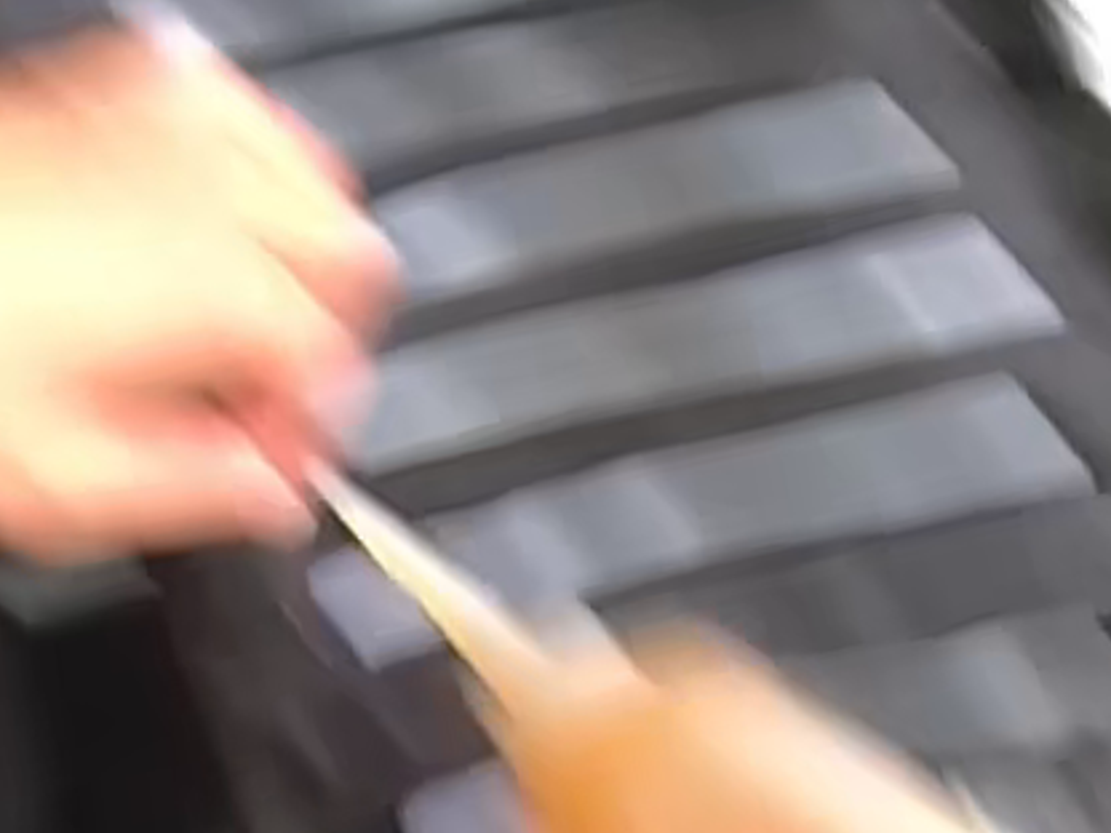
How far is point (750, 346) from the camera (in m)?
0.376
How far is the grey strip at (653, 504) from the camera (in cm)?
37.4
